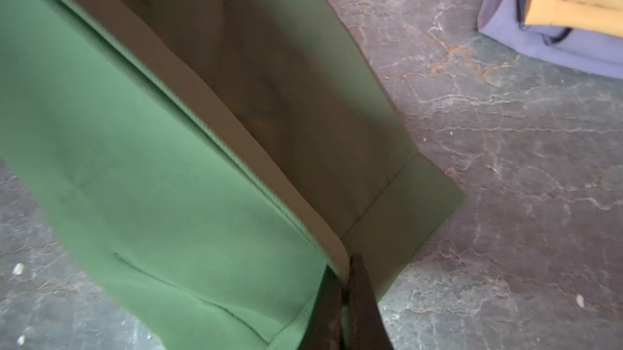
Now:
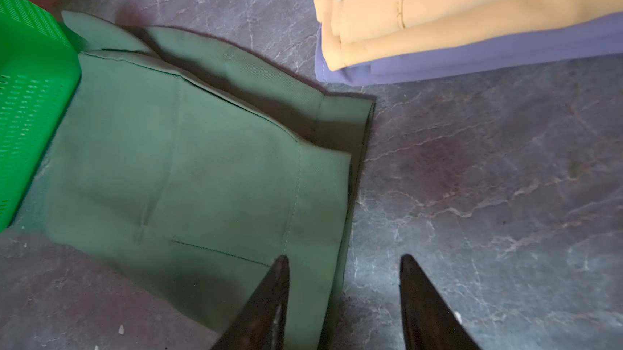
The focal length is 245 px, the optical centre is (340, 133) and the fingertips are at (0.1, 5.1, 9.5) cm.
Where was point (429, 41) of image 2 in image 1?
out of view
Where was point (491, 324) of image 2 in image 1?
[611, 311]
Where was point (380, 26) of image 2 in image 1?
out of view
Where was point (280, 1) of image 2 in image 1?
out of view
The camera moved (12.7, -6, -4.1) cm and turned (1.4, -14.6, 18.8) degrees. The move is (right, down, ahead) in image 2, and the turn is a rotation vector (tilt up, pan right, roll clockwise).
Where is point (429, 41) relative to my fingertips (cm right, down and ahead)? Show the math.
In image 1: out of view, so can't triangulate
Depth ≈ 12.8 cm
Right of the camera ≈ 4.7 cm
Down from the camera ≈ -4.5 cm
Offset = (right, down, depth) − fingertips = (4.7, -4.5, 12.8) − (0.1, 5.1, 9.5) = (4.6, -9.6, 3.3) cm
Would the fingertips close on that exact spot? no
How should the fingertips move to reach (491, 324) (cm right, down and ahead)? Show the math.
In image 1: (611, 311)
Lens distortion: small
Corrected for the turn = (611, 311) rotated by (-1.4, 14.6, -18.8) degrees = (902, 251)
Shift in x = 902 − 491 = 411 px
Pixels from centre = 902 − 340 = 562 px
Depth = (focal length × move right − pixels from centre × move ahead) ÷ shift = (245 × 12.7 − 562 × (-4.1)) ÷ 411 = (3111.5 − (-2304.2)) ÷ 411 = 5415.7 ÷ 411 = 13.2 cm
Right of the camera ≈ 8.2 cm
Down from the camera ≈ 9.7 cm
Offset = (right, down, depth) − fingertips = (8.2, 9.7, 13.2) − (0.1, 5.1, 9.5) = (8.1, 4.6, 3.7) cm
Would the fingertips close on that exact spot? no
